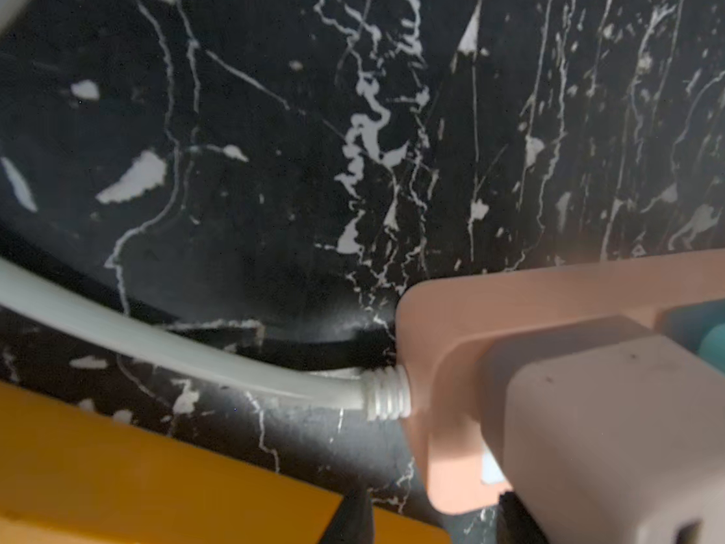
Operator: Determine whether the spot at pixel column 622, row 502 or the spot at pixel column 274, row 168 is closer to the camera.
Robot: spot at pixel column 622, row 502
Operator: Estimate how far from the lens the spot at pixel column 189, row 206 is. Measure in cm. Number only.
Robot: 10.8
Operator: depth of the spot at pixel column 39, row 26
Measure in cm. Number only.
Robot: 9.4
